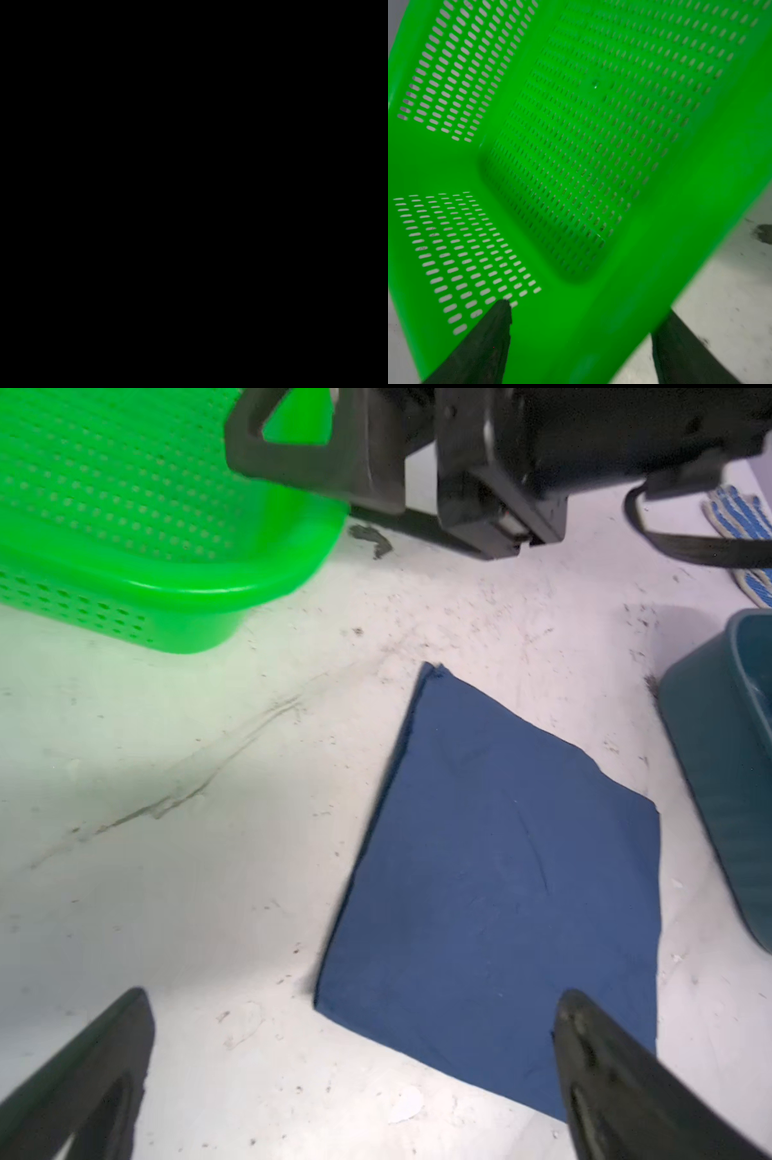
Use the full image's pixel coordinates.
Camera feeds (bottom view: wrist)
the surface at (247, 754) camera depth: 22.0 centimeters
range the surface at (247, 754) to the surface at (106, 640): 8.7 centimeters
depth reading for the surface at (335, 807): 23.1 centimeters
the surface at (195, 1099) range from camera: 17.2 centimeters
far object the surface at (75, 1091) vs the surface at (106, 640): the surface at (106, 640)
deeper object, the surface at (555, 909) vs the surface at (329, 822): the surface at (555, 909)
